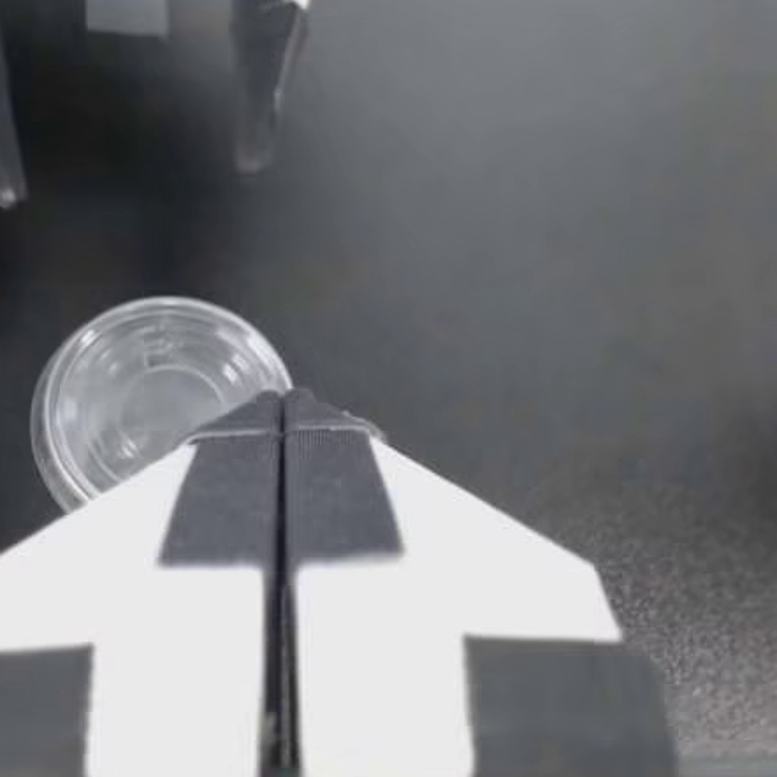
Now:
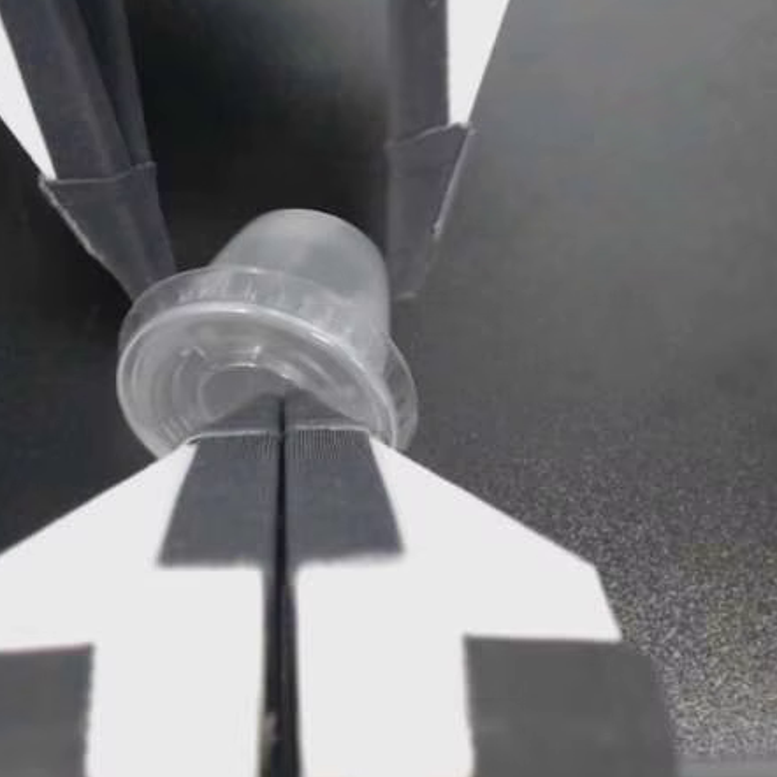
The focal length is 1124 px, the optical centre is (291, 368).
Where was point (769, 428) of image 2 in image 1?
[634, 524]
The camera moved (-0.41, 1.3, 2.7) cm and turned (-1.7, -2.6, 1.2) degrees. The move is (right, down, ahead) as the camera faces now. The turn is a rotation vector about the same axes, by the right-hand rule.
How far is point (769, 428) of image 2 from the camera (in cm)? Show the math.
In image 1: (634, 524)
Lens distortion: small
With the camera's turn undone = (634, 524) rotated by (1.7, 2.6, -1.2) degrees = (692, 484)
Shift in x = 692 - 769 = -77 px
Pixels from centre = 692 - 291 = 401 px
Depth = (focal length * move right - pixels from centre * move ahead) / shift = (1124 * (-0.41) - 401 * 2.7) / (-77) = (-460.84 - 1082.7) / (-77) = -1543.54 / (-77) = 20.0 cm
